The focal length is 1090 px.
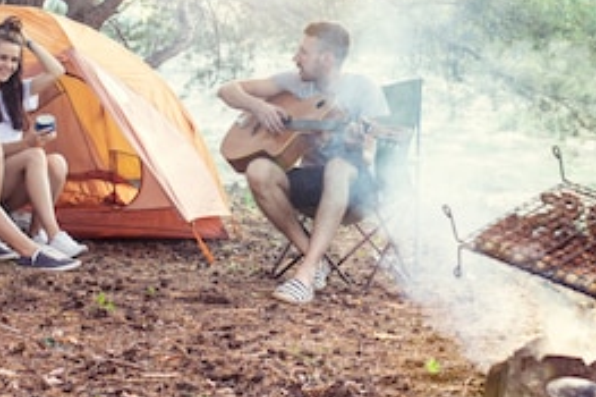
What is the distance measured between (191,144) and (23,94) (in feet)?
3.74

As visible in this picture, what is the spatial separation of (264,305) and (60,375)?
5.04 ft

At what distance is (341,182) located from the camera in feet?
18.0

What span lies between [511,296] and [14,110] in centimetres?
296

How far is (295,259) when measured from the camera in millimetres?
5941

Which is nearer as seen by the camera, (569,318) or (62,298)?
(569,318)

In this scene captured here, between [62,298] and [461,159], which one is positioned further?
[461,159]

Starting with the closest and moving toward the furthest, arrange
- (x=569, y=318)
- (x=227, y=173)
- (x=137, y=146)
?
1. (x=569, y=318)
2. (x=137, y=146)
3. (x=227, y=173)

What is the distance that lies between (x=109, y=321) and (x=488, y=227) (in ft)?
7.34

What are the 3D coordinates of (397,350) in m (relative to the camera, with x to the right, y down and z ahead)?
(0.40, 0.61, 4.43)

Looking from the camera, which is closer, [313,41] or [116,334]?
[116,334]

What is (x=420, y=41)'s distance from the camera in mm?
9473

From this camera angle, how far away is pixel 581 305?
4.60m

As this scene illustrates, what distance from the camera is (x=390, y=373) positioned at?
4009 millimetres

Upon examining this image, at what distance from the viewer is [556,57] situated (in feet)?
30.4

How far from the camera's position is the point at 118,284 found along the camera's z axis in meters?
5.55

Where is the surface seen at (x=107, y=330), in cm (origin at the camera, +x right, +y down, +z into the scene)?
(-79, 54, 458)

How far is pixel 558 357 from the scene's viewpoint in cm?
252

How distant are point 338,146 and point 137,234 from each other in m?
1.78

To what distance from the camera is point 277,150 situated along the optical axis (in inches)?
225

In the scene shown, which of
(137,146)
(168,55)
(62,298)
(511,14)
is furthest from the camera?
(168,55)

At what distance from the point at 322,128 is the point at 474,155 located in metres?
11.8

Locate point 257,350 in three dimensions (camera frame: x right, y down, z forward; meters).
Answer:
(-0.16, 0.59, 4.30)
